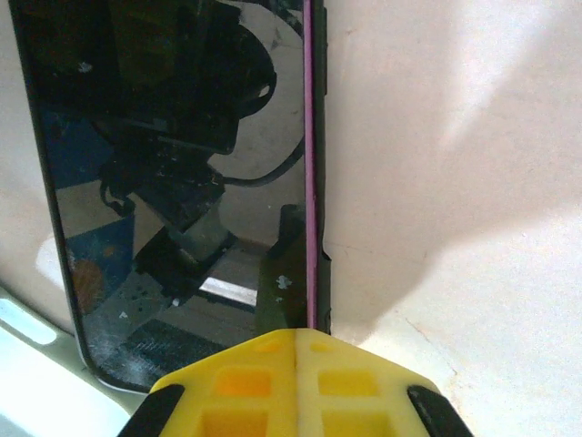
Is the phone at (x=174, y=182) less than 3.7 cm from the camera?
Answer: no
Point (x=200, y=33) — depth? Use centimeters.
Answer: around 8 cm
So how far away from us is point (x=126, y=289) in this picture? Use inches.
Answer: around 4 in
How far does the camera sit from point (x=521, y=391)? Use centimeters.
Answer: around 9 cm
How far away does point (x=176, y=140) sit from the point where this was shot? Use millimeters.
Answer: around 84 mm
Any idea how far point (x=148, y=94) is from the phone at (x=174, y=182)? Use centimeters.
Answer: around 2 cm
